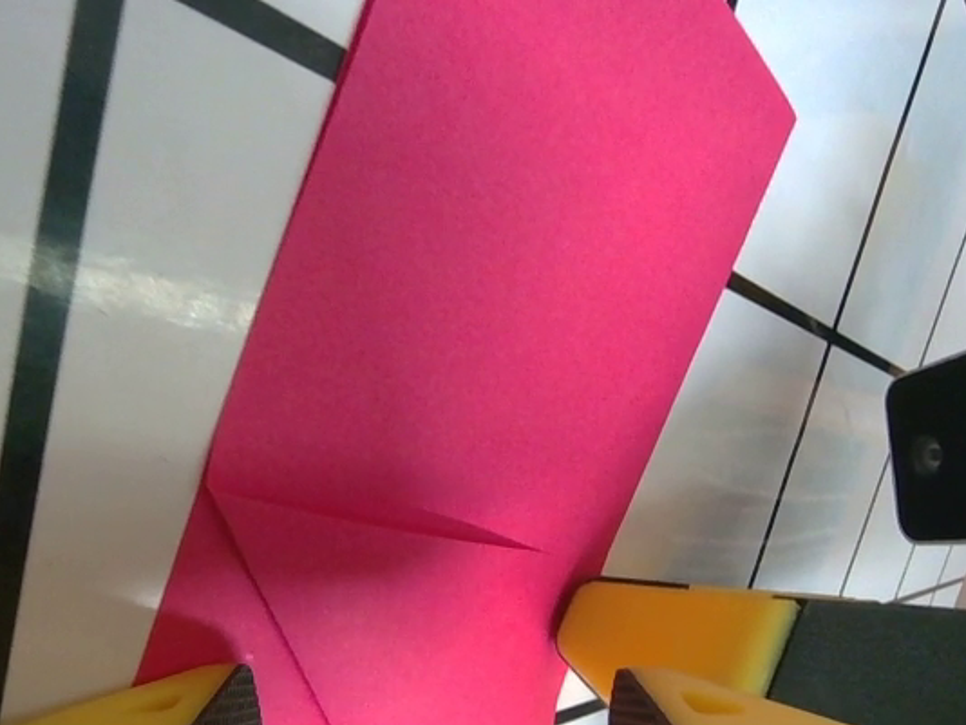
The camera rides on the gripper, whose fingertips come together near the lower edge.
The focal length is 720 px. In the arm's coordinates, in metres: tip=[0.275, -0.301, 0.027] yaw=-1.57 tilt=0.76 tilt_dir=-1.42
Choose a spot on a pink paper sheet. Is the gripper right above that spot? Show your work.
Pink paper sheet: at (538, 179)
Where the gripper would land: (352, 639)
Gap right in the image ≈ 0.036 m
Gap up in the image ≈ 0.063 m
Image right, in the arm's axes = (cos(yaw), sin(yaw)) = (cos(-1.57), sin(-1.57)) = (0.001, -1.000)
Image up, in the arm's axes = (-sin(yaw), cos(yaw)) = (1.000, 0.001)
Move = gap right · image right + gap up · image up = 0.036 · (0.001, -1.000) + 0.063 · (1.000, 0.001) = (0.063, -0.036) m
Goal = tip + move = (0.275, -0.301) + (0.063, -0.036) = (0.338, -0.337) m
Length of the move = √(0.063² + (-0.036)²) = 0.073 m
Lined up (within 0.02 m)? 0.073 ≥ 0.02, so no
